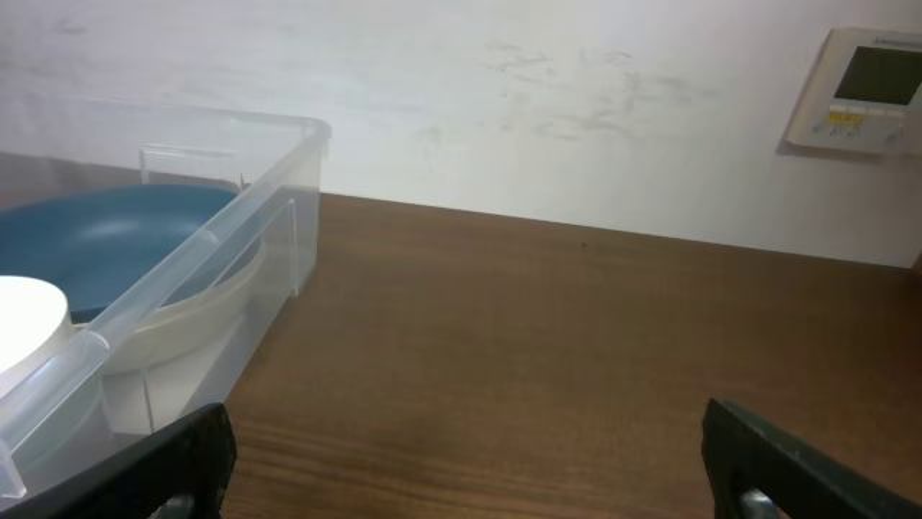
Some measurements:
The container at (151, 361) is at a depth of 24.6 centimetres.
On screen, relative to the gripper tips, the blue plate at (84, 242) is higher.
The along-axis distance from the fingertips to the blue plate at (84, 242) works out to 28.6 centimetres.
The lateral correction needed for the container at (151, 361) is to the left.
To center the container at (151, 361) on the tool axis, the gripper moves 16.2 centimetres to the left and 8.1 centimetres down.
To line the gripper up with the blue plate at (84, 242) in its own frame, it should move 31.6 centimetres to the left and 7.9 centimetres down.
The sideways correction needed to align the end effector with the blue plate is 31.6 centimetres to the left.
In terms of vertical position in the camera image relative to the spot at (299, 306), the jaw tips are further down.
